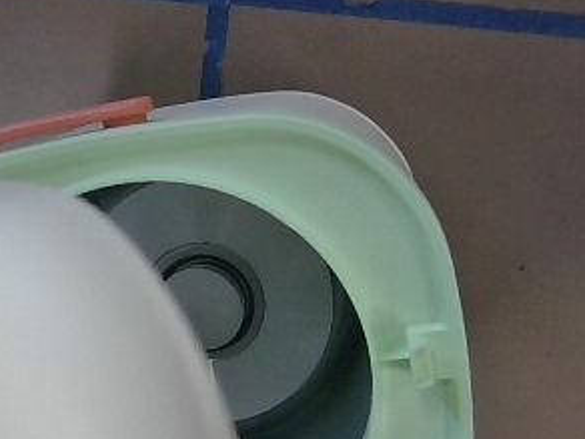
- proximity winner the spot at column 311, row 209 vs the spot at column 451, row 183: The spot at column 311, row 209.
- the spot at column 389, row 337 depth value: 283 mm.
- the spot at column 147, row 45 observed depth: 426 mm.
- Distance (the spot at column 389, row 337, the spot at column 257, row 157): 68 mm.
- distance from camera to the spot at column 257, row 157: 270 mm.
- camera range to the spot at column 27, row 11: 427 mm.
